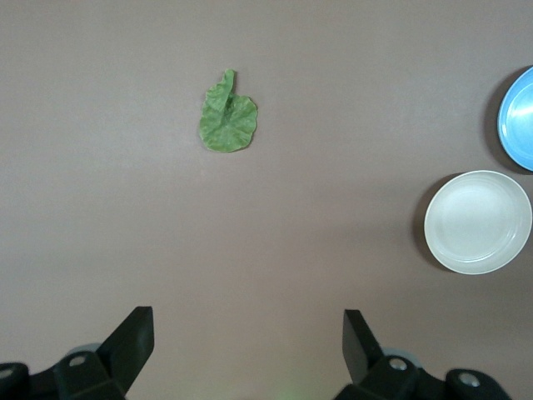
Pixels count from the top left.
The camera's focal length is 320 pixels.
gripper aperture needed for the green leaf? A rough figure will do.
I'd put it at 10 cm.
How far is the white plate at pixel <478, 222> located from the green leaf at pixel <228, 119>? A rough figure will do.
approx 51 cm
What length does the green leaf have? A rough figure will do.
15 cm end to end.
